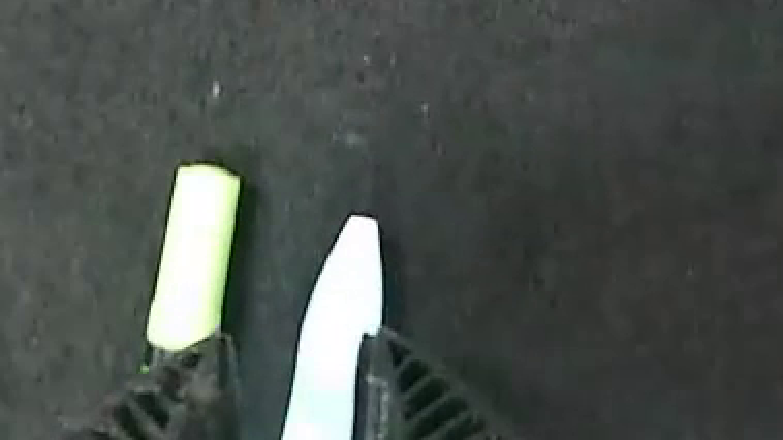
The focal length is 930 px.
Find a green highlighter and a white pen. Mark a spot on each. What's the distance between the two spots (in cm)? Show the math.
Green highlighter: pixel (197, 255), depth ≈ 13.3 cm
White pen: pixel (315, 422), depth ≈ 13.3 cm
Gap across the image ≈ 2.9 cm
Depth gap = 13.3 - 13.3 = 0.0 cm
Total distance = sqrt(gap across the image^2 + depth gap^2) = sqrt(2.9^2 + 0.0^2) = 2.9 cm
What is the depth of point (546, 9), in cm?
13.2
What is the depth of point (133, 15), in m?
0.140
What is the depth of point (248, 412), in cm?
14.3
